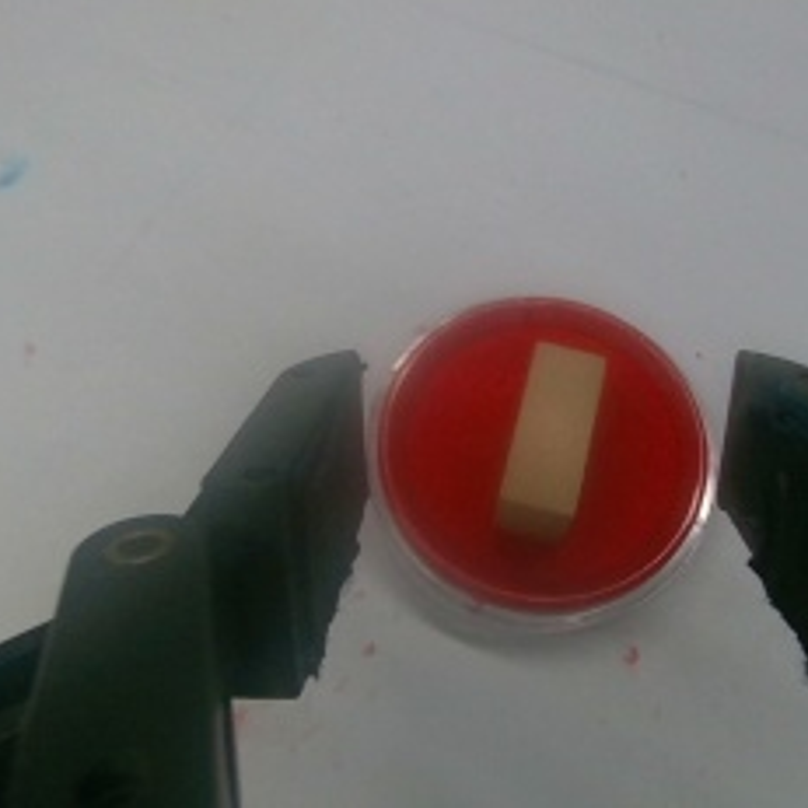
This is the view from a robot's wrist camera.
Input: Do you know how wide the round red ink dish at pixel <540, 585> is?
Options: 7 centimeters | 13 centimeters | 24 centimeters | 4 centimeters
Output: 7 centimeters
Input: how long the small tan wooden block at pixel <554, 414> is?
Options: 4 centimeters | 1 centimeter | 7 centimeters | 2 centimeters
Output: 4 centimeters
